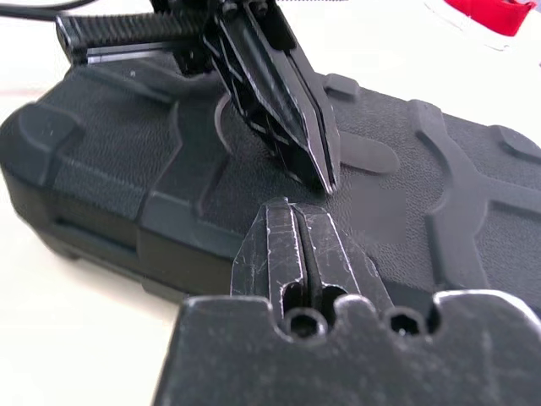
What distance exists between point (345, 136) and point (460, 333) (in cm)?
11.7

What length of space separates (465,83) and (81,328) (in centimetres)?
42.8

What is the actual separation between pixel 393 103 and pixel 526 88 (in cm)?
34.9

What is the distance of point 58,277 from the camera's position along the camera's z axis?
0.141 m

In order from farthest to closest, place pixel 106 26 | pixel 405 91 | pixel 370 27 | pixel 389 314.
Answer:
pixel 370 27 > pixel 405 91 > pixel 106 26 > pixel 389 314

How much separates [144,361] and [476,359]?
0.400ft

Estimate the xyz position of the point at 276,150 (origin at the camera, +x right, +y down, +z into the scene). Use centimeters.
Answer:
(0.4, -1.9, 12.9)

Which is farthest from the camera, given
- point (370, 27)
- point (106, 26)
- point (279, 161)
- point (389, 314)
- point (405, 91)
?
point (370, 27)

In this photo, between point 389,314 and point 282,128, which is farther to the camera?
point 282,128

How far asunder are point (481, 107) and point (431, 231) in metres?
0.297

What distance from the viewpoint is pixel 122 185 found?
4.29 inches

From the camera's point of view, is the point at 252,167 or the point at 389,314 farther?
the point at 252,167

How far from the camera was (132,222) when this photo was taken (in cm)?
10.7

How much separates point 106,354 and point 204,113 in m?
0.103

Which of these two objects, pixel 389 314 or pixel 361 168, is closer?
pixel 389 314

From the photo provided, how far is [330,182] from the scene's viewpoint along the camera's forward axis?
126 mm

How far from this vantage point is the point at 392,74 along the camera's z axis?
1.142ft

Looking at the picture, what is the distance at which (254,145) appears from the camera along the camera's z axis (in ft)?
0.440

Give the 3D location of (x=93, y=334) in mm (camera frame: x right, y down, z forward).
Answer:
(-68, 53, 130)

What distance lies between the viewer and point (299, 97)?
4.75 inches

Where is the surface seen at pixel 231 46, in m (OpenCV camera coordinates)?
(-0.013, -0.054, 0.118)

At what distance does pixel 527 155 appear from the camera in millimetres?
169

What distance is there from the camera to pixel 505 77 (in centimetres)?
41.2
